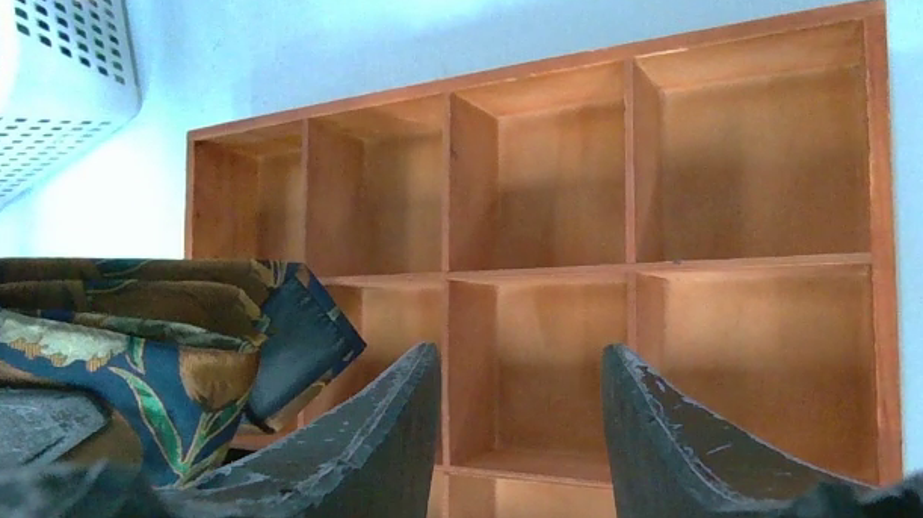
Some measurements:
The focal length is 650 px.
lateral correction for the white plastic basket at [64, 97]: left
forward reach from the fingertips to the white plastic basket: 257 mm
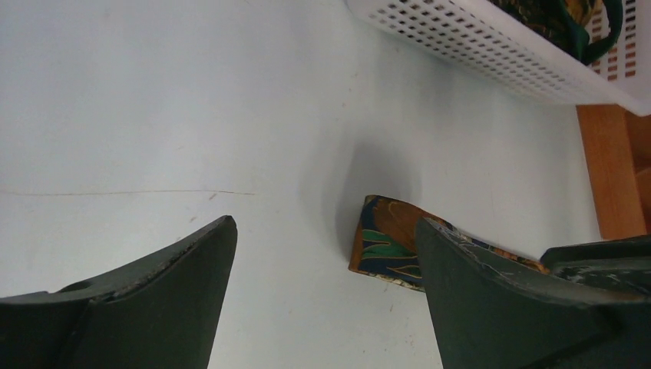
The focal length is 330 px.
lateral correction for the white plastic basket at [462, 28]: right
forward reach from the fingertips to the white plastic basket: 166 mm
